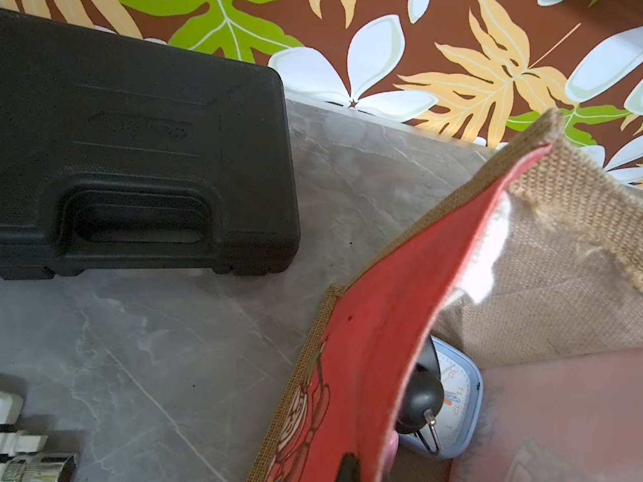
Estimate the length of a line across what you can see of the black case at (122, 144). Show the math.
Real size: about 18.6 cm
Edge pixels: (95, 267), (145, 41)
Size in the image = sqrt((145 - 95)^2 + (267 - 41)^2) = 231 px
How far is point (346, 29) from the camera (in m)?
0.381
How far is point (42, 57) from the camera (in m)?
0.250
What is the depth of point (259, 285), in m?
0.318
